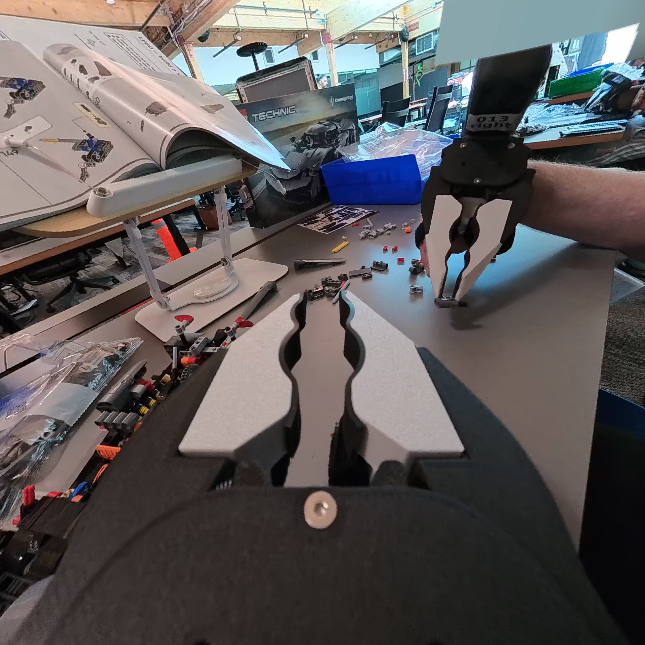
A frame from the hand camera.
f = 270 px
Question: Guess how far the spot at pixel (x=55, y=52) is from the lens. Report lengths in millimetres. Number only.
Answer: 311

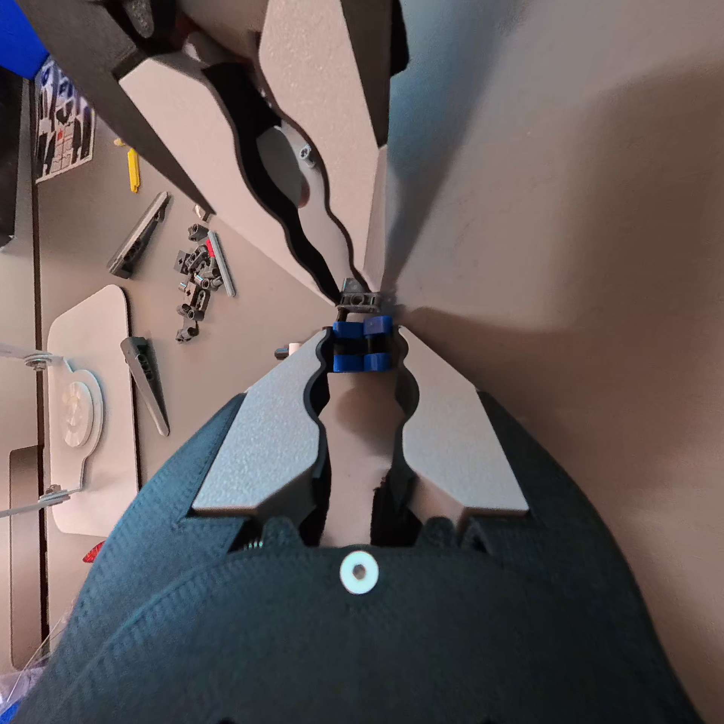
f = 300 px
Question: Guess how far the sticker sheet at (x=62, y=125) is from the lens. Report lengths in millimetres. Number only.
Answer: 360

